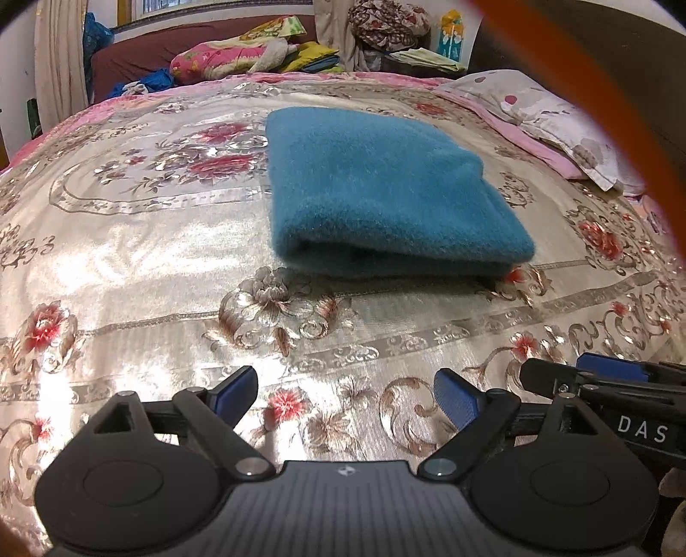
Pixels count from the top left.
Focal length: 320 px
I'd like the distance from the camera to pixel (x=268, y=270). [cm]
That's 24.9 cm.
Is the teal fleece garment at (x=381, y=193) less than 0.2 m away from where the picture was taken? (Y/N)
N
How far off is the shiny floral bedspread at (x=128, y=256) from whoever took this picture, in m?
0.244 m from the camera.
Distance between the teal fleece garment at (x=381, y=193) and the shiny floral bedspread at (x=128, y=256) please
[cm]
Around 23.1 cm, point to point.
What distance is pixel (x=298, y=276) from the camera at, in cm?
Depth: 24.8 cm.
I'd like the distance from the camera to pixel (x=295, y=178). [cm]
Somewhere near 23.2 cm.
